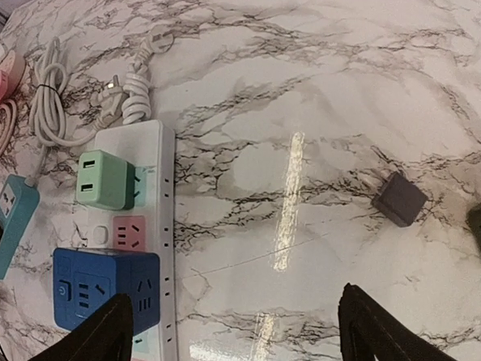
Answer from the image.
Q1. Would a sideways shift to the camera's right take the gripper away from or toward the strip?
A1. away from

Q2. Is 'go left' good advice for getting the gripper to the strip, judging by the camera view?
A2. yes

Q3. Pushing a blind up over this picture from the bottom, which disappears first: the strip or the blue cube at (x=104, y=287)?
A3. the blue cube

